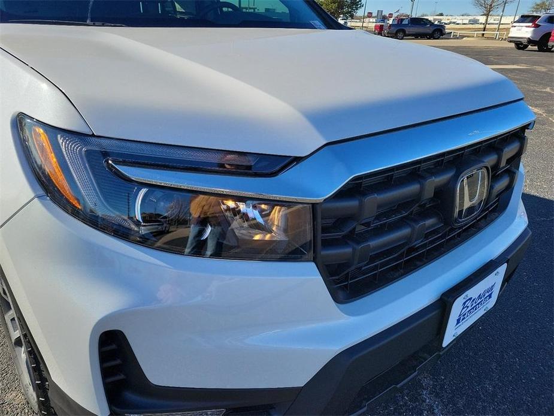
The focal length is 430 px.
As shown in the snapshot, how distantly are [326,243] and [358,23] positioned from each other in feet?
171

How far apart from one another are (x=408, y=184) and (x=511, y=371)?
1.38 metres

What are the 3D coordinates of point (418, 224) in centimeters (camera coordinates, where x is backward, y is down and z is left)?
(-139, 5, -46)

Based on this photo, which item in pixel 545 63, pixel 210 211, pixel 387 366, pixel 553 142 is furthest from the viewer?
pixel 545 63

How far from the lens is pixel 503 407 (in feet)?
6.18

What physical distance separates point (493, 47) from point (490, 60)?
9.47 metres

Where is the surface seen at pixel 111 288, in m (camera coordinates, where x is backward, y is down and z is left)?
(-1.01, 0.19, 0.40)

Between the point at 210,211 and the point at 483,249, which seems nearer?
the point at 210,211

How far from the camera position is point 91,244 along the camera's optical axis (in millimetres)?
1021

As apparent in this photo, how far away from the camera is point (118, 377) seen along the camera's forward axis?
1.11m

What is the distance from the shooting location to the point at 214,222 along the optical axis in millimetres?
1063

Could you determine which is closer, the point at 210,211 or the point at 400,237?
the point at 210,211

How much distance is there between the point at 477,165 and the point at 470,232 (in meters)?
0.34

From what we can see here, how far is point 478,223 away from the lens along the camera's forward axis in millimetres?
1801

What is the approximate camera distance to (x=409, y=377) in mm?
1481

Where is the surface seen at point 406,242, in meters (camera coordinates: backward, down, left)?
(-1.39, 0.11, -0.42)

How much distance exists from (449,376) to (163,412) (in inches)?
58.2

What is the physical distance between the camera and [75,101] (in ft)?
3.56

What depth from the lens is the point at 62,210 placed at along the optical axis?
1055 millimetres

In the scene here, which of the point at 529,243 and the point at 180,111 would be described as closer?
the point at 180,111

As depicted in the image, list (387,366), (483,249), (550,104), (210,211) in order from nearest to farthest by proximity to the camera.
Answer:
(210,211) < (387,366) < (483,249) < (550,104)

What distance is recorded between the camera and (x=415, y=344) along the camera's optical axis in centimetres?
136

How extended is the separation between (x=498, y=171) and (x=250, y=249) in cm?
120
